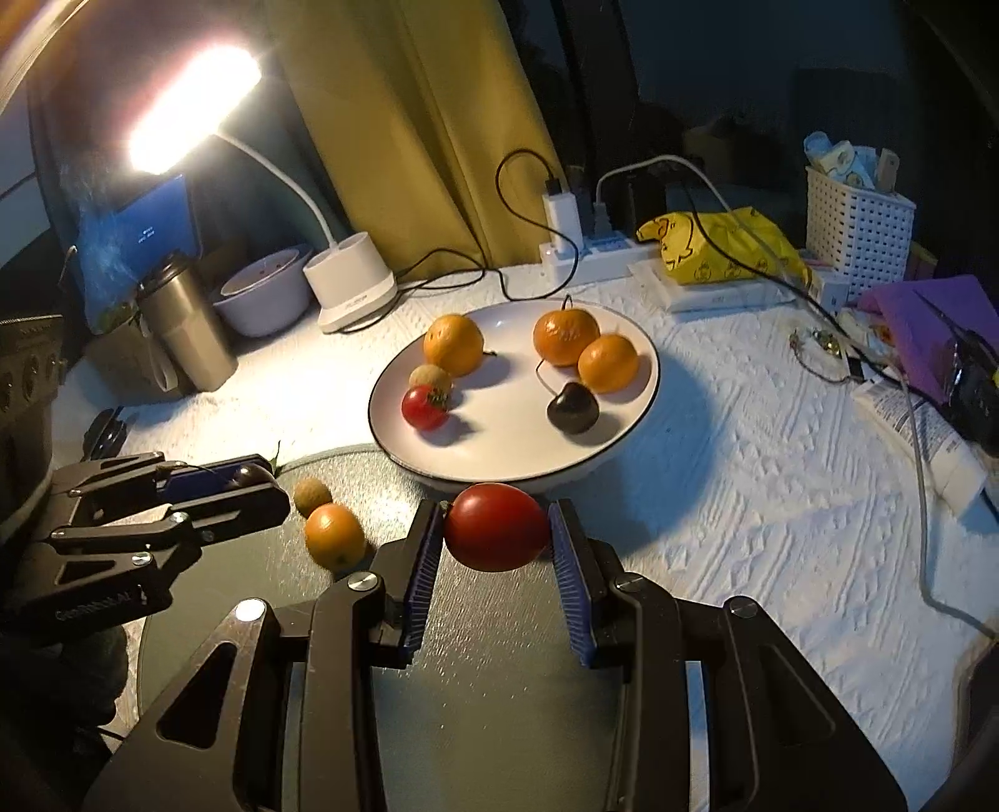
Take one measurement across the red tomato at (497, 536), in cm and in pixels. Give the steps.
Physical span ≈ 2.8 cm
Opposite edges: (497, 483), (497, 572)
Span in the image = 572 - 483 = 89 px
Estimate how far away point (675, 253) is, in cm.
27.5
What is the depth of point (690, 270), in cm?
26.3
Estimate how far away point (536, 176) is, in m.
0.338
